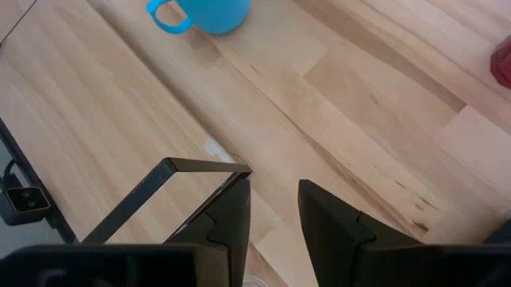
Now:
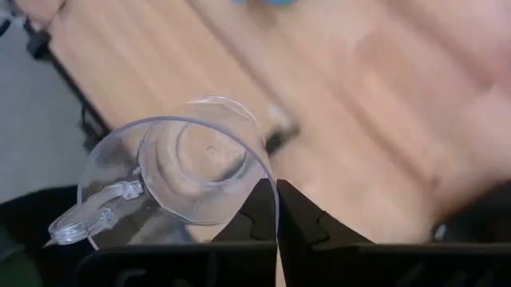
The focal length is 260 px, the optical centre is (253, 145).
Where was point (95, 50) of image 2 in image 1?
[25, 95]
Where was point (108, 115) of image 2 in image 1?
[38, 168]
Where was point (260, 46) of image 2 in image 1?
[204, 82]
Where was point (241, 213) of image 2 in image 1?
on the gripper
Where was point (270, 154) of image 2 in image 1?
hidden
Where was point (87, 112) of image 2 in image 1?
[14, 165]
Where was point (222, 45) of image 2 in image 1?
[157, 81]
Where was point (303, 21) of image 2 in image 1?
[248, 53]
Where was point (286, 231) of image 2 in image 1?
on the gripper
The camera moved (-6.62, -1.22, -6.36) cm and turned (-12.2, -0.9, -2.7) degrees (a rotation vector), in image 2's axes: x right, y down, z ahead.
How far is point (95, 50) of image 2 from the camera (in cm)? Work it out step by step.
In image 1: (25, 95)
Lens distortion: small
Without the rotation = (25, 95) rotated by (12.2, 0.9, 2.7) degrees = (20, 24)
Parallax in x = 20 − 95 = -75 px
Pixels from centre = 20 − 253 = -233 px
Depth = (focal length × move right − pixels from centre × move ahead) / parallax = (260 × (-6.62) − (-233) × (-6.36)) / (-75) = (-1721.2 − 1481.88) / (-75) = -3203.08 / (-75) = 42.7 cm
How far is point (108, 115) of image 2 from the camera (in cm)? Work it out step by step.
In image 1: (38, 168)
Lens distortion: small
Without the rotation = (38, 168) rotated by (12.2, 0.9, 2.7) degrees = (44, 102)
Parallax in x = 44 − 108 = -64 px
Pixels from centre = 44 − 253 = -209 px
Depth = (focal length × move right − pixels from centre × move ahead) / parallax = (260 × (-6.62) − (-209) × (-6.36)) / (-64) = (-1721.2 − 1329.24) / (-64) = -3050.44 / (-64) = 47.7 cm
